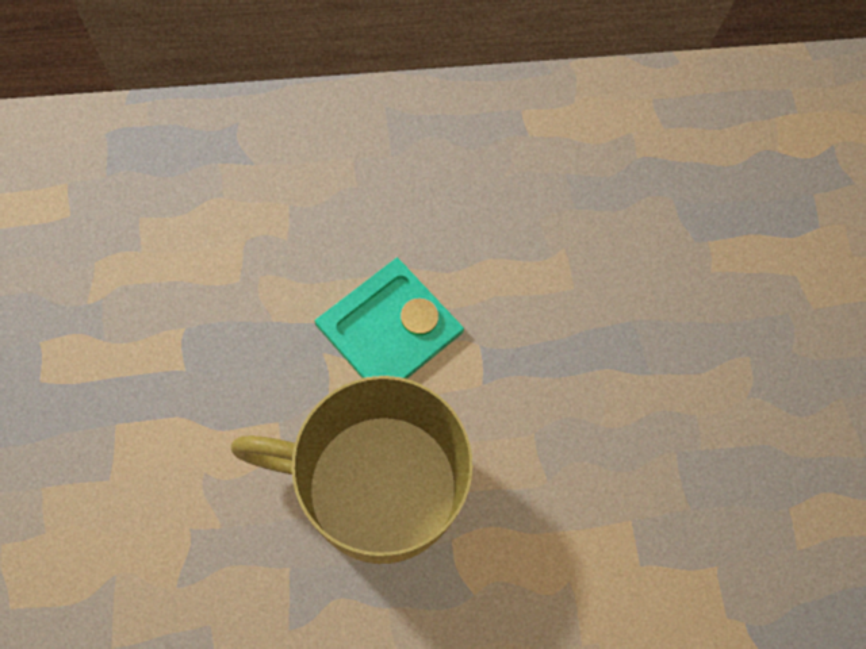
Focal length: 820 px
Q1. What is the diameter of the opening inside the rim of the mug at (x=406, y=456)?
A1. 9.3 cm

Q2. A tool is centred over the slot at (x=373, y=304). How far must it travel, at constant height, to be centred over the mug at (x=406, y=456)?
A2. 12.1 cm

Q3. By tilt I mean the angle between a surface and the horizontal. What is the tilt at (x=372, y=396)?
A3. 89°

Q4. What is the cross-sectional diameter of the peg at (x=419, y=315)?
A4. 2.4 cm

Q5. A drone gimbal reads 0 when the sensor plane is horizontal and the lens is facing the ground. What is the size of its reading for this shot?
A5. 21°

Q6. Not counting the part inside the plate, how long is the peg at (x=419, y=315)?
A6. 0.7 cm

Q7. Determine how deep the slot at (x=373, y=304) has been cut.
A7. 0.7 cm

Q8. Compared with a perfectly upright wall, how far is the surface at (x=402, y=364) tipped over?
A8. 90°

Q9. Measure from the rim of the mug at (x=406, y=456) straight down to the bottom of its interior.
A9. 7.9 cm

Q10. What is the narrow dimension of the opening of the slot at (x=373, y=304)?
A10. 1.3 cm

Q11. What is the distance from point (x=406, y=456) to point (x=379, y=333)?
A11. 8.3 cm

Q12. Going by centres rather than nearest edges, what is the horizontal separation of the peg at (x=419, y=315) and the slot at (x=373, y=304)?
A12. 3.2 cm

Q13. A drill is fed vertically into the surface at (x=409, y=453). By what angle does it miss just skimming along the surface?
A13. 90°

